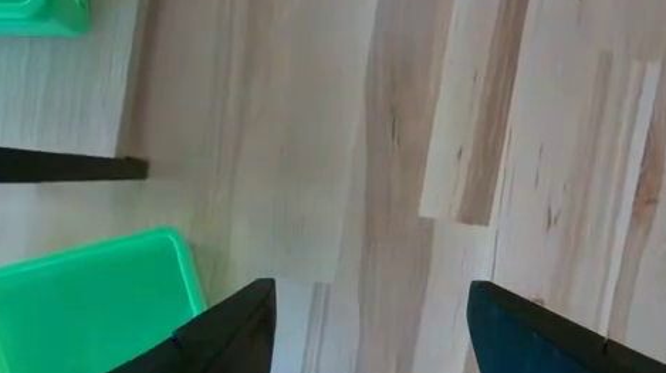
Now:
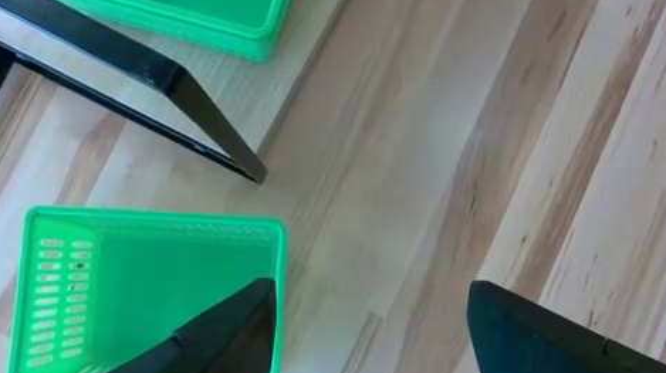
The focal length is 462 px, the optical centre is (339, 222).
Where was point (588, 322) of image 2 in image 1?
[548, 223]
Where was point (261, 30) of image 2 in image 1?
[30, 2]
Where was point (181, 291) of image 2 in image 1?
[100, 325]
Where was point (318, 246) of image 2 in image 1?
[236, 228]
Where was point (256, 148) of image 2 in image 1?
[112, 147]
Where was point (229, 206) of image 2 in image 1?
[119, 215]
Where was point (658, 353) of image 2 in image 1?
[623, 237]
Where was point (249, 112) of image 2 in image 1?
[88, 102]
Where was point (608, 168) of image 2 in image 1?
[534, 43]
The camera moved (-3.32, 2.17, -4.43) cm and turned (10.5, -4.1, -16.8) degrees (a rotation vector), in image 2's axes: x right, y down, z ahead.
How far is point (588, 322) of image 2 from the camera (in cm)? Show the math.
Same point in image 1: (548, 223)
Lens distortion: small
With the camera's turn undone = (548, 223) rotated by (-10.5, 4.1, 16.8) degrees = (573, 379)
Disparity in y = 379 - 322 = 57 px
Pixels from centre = 379 - 222 = 157 px
Depth = (focal length · move down - pixels from centre · move ahead) / disparity = (462 · 2.17 - 157 · (-4.43)) / 57 = (1002.54 - (-695.51)) / 57 = 1698.05 / 57 = 29.8 cm
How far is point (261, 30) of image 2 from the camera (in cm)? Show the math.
Same point in image 1: (30, 2)
Lens distortion: small
With the camera's turn undone = (30, 2) rotated by (-10.5, 4.1, 16.8) degrees = (152, 39)
Disparity in x = 152 - 261 = -109 px
Pixels from centre = 152 - 339 = -187 px
Depth = (focal length · move right - pixels from centre · move ahead) / disparity = (462 · (-3.32) - (-187) · (-4.43)) / (-109) = (-1533.84 - 828.41) / (-109) = -2362.25 / (-109) = 21.7 cm
